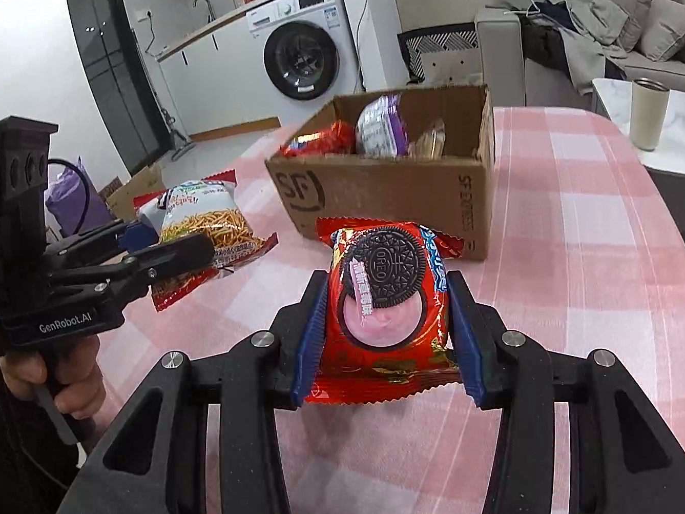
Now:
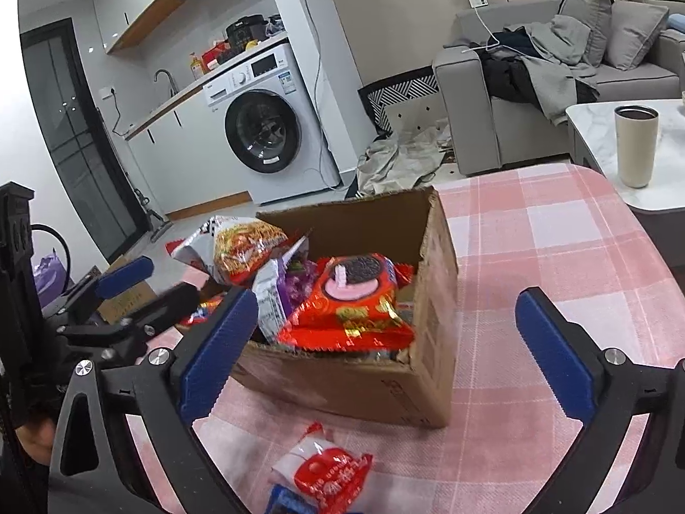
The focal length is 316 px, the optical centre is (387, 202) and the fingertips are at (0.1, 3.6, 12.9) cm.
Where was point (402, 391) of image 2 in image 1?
[470, 194]
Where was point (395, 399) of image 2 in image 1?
[460, 208]
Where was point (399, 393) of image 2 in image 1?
[467, 197]
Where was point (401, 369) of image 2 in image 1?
[474, 163]
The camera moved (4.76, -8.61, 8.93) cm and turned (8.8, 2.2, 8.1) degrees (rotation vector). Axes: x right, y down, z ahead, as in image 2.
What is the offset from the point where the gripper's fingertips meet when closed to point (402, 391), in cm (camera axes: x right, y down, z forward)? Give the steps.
Match in image 1: (470, 194)
Lens distortion: too large to triangulate
Depth ≈ 15.6 cm
Right of the camera ≈ 0.9 cm
Down from the camera ≈ 10.7 cm
From the fingertips = (right, down, depth) − fingertips = (0.9, 10.7, 15.6) − (0.1, 3.6, 12.9) = (0.8, 7.1, 2.7) cm
Between the fingers? no
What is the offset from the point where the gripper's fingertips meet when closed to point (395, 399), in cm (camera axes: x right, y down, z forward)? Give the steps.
Match in image 1: (460, 208)
Lens distortion: too large to triangulate
Depth ≈ 16.8 cm
Right of the camera ≈ 0.5 cm
Down from the camera ≈ 12.2 cm
From the fingertips = (right, down, depth) − fingertips = (0.5, 12.2, 16.8) − (0.1, 3.6, 12.9) = (0.4, 8.6, 3.9) cm
Between the fingers? no
